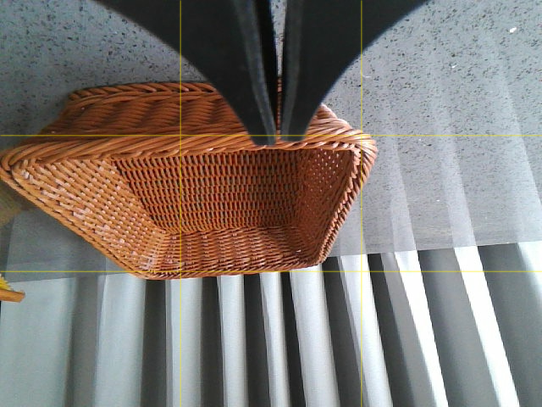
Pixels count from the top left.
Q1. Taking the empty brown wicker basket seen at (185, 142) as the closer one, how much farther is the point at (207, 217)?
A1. ~25.0 cm

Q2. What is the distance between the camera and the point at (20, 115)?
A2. ~31.3 cm

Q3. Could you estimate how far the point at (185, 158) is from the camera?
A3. ~36.6 cm

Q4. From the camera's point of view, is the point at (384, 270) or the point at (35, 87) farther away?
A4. the point at (384, 270)

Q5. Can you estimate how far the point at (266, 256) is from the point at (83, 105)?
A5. ~31.3 cm

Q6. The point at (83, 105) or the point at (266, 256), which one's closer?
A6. the point at (83, 105)

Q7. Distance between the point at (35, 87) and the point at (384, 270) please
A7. ~64.7 cm

